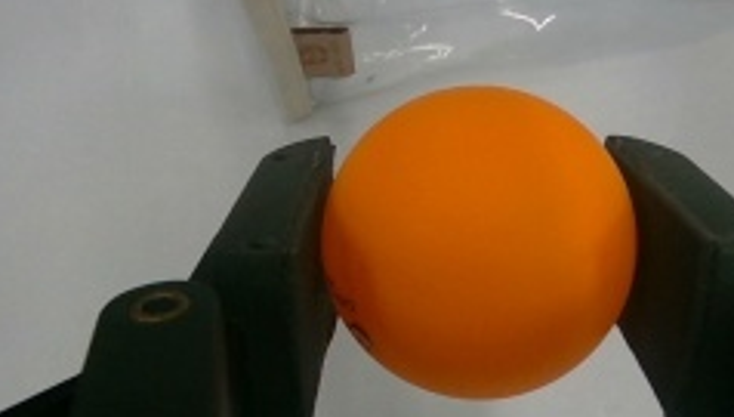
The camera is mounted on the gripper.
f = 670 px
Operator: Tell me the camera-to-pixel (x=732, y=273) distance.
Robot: Around 7.1 cm
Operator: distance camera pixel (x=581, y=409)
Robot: Around 23.1 cm
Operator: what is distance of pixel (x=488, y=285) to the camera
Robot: Around 8.2 cm
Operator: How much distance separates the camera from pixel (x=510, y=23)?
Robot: Around 25.1 cm
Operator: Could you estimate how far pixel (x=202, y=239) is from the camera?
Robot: Around 26.2 cm
